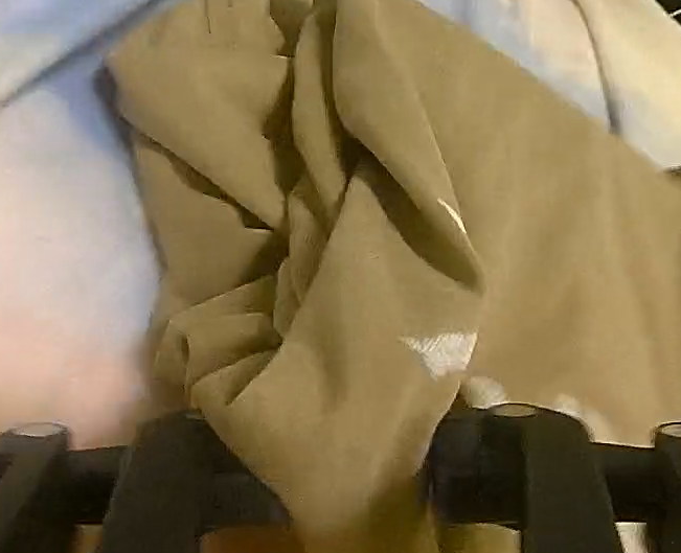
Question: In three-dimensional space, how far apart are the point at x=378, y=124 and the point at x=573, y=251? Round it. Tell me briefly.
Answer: Best guess: 0.09 m.

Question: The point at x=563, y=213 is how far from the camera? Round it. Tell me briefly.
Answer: 0.22 m from the camera.

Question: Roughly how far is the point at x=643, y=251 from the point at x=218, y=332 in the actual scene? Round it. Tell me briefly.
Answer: ~0.16 m

